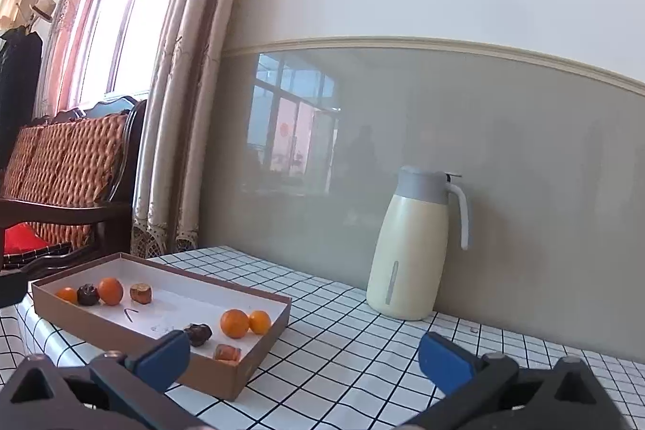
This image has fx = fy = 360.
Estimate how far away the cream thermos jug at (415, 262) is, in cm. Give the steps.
Physical span ≈ 27.1 cm
Edges: (398, 318), (445, 172)
Apparent span = √((445 - 398)² + (318 - 172)²) = 153 px
Depth = focal length · physical span / apparent span = 360 · 27.1 / 153 = 63.8 cm
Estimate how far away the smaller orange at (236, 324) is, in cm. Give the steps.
Physical span ≈ 3.9 cm
Edges: (221, 317), (247, 330)
Apparent span = √((247 - 221)² + (330 - 317)²) = 29 px
Depth = focal length · physical span / apparent span = 360 · 3.9 / 29 = 48.4 cm
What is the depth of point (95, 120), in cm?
106.7
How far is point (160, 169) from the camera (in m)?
0.856
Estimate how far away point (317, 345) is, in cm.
49.4
